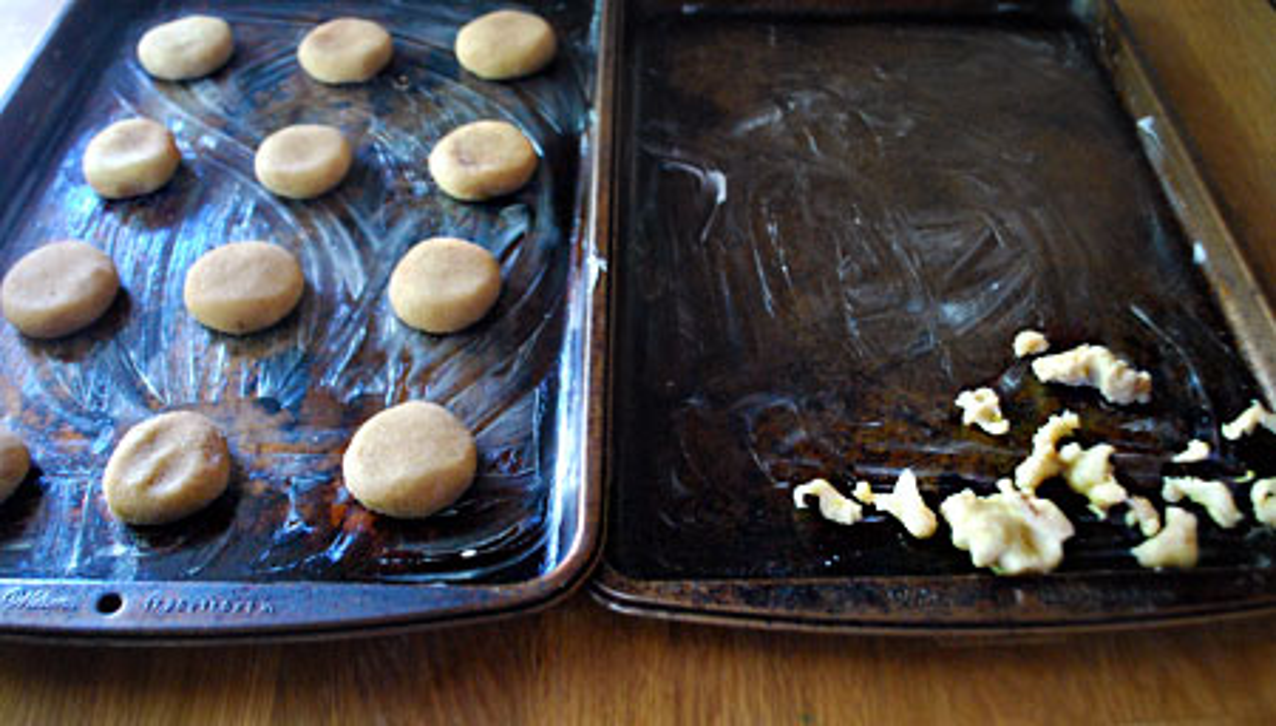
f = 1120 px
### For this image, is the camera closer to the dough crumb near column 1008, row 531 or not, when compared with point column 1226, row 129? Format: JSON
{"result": true}

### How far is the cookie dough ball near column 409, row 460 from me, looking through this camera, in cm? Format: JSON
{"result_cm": 38.6}

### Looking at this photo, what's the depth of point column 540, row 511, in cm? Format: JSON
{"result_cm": 38.9}

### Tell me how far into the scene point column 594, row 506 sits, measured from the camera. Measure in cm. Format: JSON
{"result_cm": 36.0}

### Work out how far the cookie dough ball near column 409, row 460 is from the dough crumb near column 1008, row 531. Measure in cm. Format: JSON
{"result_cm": 20.0}

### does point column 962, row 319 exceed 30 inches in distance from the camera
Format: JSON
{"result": false}

